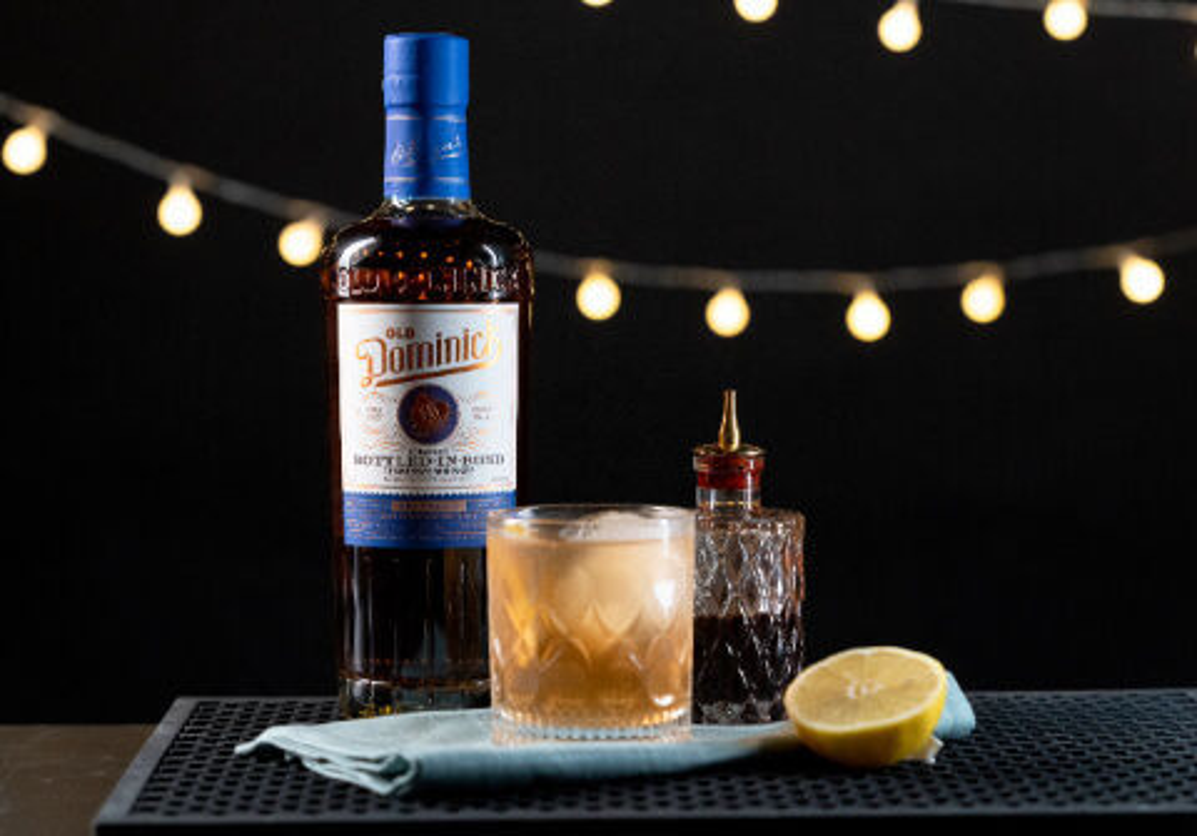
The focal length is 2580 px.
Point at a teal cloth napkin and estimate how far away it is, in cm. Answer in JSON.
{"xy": [519, 767], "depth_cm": 99.4}
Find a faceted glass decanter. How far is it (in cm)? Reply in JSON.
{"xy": [744, 587], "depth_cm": 112.0}
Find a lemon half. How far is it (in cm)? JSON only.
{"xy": [869, 704], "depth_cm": 103.6}
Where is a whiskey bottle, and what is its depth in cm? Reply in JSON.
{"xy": [422, 400], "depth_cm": 109.3}
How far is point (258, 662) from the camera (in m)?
1.373
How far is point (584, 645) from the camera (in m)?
1.036
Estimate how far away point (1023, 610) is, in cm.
138.2
